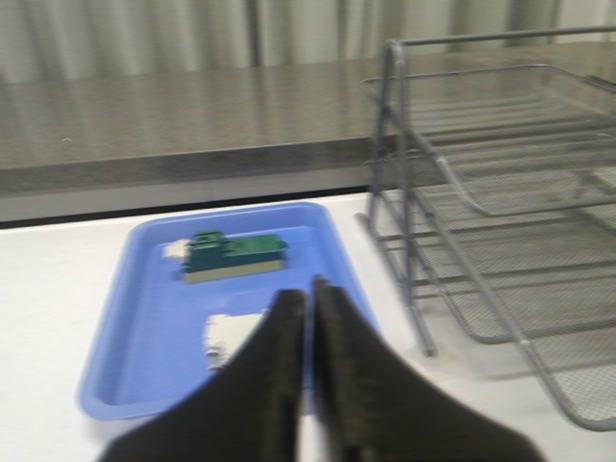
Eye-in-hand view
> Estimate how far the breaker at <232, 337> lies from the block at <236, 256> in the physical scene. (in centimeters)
approximately 14.9 centimeters
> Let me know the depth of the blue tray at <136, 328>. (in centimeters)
approximately 49.9 centimeters
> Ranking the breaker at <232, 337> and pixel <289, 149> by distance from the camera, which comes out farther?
pixel <289, 149>
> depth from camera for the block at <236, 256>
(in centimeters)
approximately 56.5 centimeters
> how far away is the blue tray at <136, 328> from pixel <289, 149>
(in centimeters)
approximately 34.4 centimeters
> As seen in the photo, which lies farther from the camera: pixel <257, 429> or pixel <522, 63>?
pixel <522, 63>
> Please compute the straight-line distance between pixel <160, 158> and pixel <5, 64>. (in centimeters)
approximately 75.7 centimeters
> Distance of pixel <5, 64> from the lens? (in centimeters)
approximately 116.7 centimeters
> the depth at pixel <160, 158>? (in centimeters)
approximately 69.9 centimeters
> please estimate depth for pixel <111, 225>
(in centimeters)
approximately 71.2 centimeters
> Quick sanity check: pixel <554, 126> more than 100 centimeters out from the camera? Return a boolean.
false
